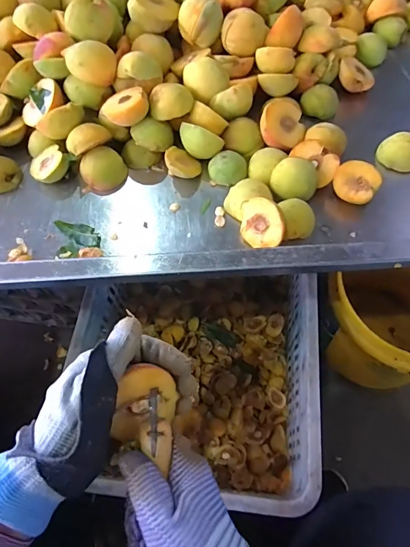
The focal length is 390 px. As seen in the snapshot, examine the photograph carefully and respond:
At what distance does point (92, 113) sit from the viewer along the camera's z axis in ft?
1.896

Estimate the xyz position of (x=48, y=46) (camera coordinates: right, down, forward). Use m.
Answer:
(-0.220, -0.317, 0.544)

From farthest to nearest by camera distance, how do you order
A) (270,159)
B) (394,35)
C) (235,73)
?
(394,35)
(235,73)
(270,159)

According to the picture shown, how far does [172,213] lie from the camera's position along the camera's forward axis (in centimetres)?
53.0

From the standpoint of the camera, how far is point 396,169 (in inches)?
20.96

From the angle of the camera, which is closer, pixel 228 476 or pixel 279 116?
pixel 279 116

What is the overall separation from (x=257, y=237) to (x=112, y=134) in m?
0.269

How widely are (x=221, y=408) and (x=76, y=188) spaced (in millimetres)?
435

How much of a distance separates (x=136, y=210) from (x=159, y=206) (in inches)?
1.25

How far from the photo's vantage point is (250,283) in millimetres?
864

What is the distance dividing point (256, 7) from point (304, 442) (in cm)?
64.5

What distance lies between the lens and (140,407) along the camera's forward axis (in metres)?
0.308

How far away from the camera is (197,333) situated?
2.462ft

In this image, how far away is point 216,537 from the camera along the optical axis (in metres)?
0.261

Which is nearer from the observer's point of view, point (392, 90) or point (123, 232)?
point (123, 232)

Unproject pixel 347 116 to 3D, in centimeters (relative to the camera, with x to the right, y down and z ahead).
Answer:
(23.1, -25.4, 62.7)

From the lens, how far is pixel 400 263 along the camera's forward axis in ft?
1.365

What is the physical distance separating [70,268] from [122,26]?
0.420 metres

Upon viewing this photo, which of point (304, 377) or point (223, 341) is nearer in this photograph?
point (304, 377)

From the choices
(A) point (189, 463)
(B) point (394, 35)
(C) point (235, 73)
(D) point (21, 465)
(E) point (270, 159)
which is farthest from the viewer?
(B) point (394, 35)

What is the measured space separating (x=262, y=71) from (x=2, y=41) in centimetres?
39.6

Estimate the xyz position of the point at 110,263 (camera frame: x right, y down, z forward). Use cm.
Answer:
(-10.6, -1.1, 43.8)

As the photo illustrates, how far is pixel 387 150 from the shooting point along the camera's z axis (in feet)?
1.748
